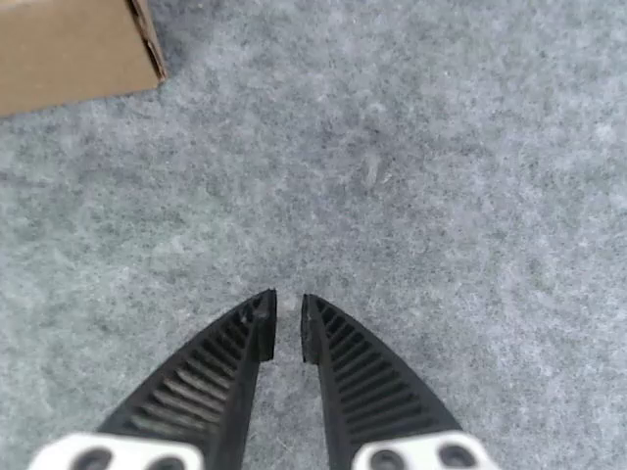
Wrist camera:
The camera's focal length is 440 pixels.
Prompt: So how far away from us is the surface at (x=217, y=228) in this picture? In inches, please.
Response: 5.7 in.

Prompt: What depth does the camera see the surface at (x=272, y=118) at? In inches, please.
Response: 5.8 in.

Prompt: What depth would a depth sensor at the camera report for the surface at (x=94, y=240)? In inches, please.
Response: 5.5 in.

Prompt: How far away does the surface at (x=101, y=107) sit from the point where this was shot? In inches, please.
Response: 5.6 in.

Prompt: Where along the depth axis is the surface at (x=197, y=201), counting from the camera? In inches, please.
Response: 5.7 in.

